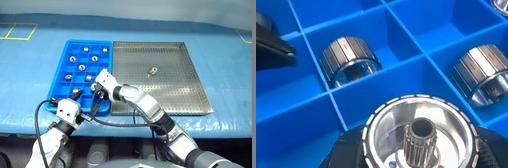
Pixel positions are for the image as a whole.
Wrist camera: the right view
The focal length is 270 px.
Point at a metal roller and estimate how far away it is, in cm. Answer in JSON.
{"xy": [419, 151], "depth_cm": 7.9}
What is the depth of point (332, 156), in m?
0.07
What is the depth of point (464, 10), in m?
0.18
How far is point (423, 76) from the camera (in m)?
0.15
